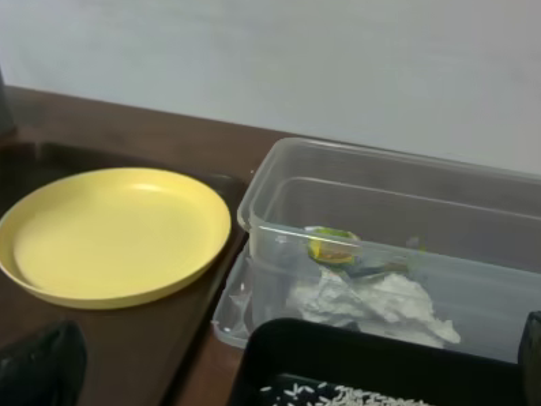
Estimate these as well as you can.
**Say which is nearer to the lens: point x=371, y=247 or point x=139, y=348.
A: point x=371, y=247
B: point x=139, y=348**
A

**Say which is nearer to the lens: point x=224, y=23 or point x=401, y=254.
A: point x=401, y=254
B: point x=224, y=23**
A

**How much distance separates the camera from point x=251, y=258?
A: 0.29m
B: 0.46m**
A

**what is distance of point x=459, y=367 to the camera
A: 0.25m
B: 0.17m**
A

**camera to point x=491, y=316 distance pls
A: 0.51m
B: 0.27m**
B

